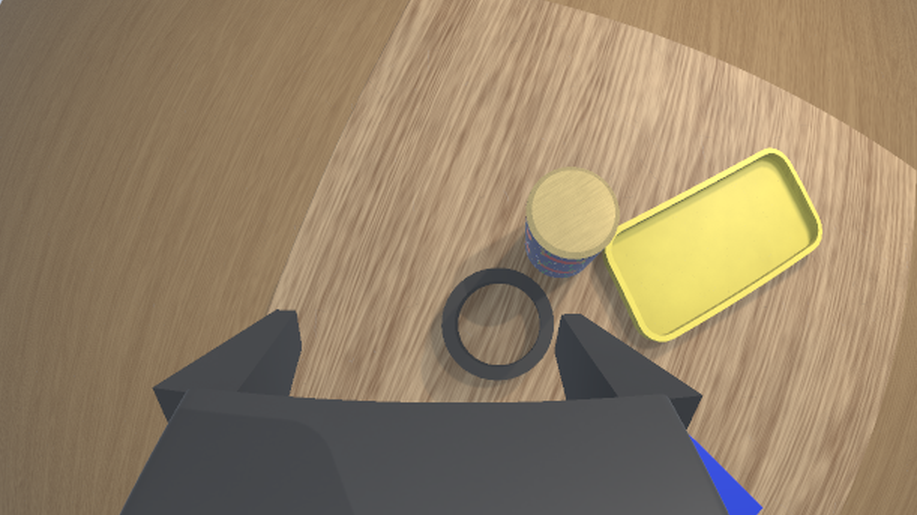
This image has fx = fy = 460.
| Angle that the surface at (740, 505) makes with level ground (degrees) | 0 |
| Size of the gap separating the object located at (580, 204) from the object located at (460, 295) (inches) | 0.5 |
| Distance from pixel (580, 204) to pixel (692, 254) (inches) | 6.8 |
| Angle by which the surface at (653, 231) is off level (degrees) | 0 |
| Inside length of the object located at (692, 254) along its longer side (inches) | 8.9 |
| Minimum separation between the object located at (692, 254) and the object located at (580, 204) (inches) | 0.3 |
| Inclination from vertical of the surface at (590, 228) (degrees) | 90 |
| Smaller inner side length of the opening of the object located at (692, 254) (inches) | 4.1 |
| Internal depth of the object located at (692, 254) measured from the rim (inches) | 0.5 |
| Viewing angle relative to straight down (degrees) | 12 |
